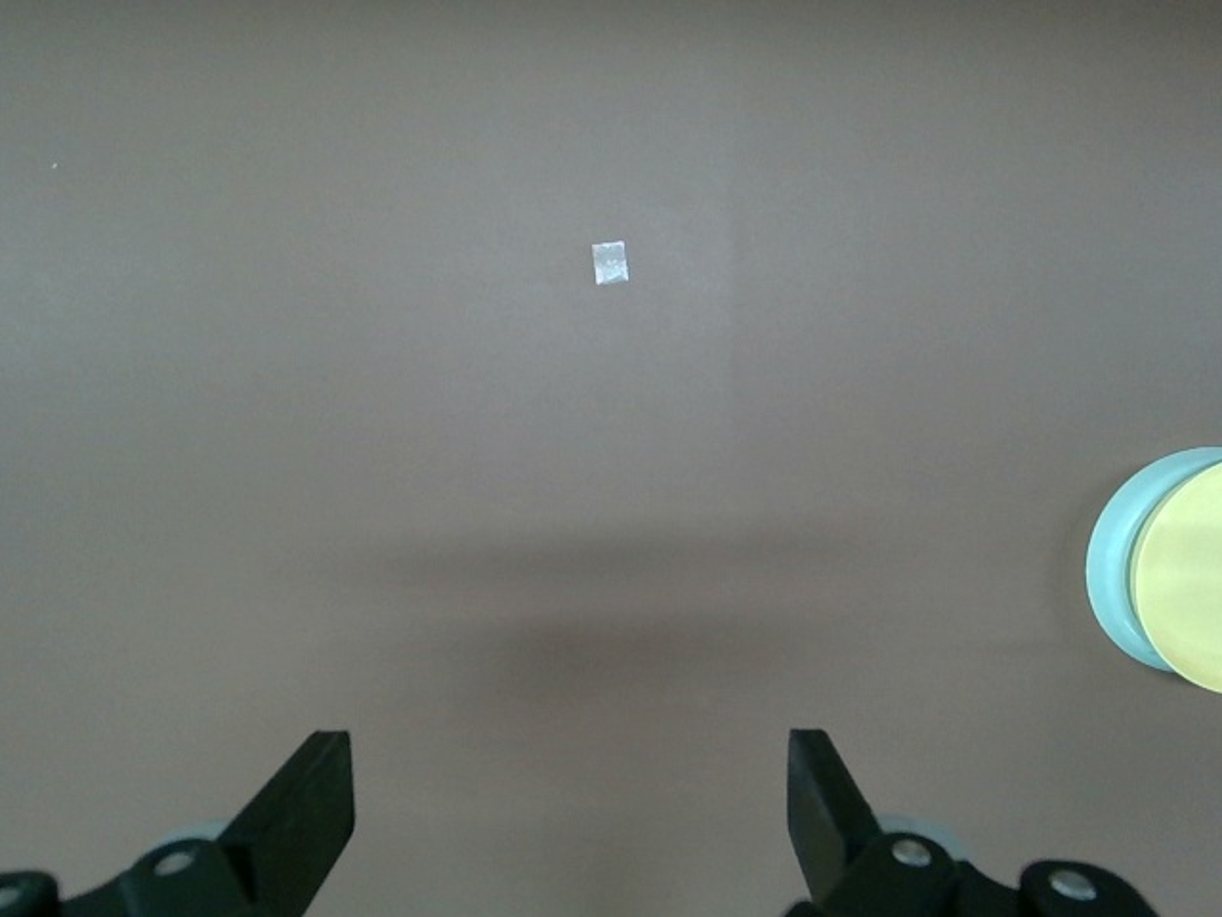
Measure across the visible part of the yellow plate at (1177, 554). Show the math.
Real size ~ 13.6 cm
Edges: (1176, 488), (1176, 669)
Apparent size = 669 - 488 = 181 px
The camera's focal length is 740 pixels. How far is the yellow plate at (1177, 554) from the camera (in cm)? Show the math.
Distance from the camera = focal length * real size / apparent size = 740 * 13.6 / 181 = 55.6 cm
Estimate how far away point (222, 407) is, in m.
0.570
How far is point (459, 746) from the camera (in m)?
0.609
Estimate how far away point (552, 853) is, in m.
0.621
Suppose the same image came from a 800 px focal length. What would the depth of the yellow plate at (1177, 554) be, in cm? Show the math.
Distance from the camera = focal length * real size / apparent size = 800 * 13.6 / 181 = 60.1 cm
